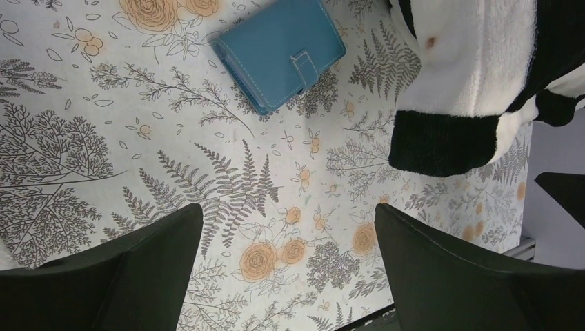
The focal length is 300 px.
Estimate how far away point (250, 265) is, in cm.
28.9
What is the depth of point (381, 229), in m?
0.140
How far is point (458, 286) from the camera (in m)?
0.075
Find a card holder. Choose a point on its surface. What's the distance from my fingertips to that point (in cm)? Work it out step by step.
Where the fingertips would meet: pixel (289, 206), depth ≈ 14.9 cm
Card holder: pixel (276, 51), depth ≈ 24.7 cm
Forward = object depth − fingertip depth = 24.7 − 14.9 = 9.8 cm
Right of the fingertips ≈ -1.2 cm
Down from the fingertips ≈ -11.7 cm
Distance = √(forward² + right² + down²) = √(9.8² + (-1.2)² + (-11.7)²) = 15.3 cm
